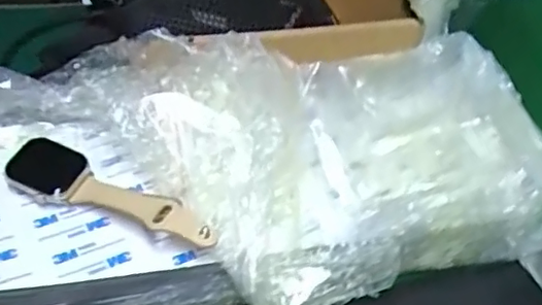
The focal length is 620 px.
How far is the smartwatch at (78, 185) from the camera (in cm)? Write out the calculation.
Edges: (11, 156), (215, 244)
Real span: about 12.1 cm
Apparent span = sqrt((215 - 11)^2 + (244 - 156)^2) = 222 px
Depth = focal length * real span / apparent span = 620 * 12.1 / 222 = 33.8 cm
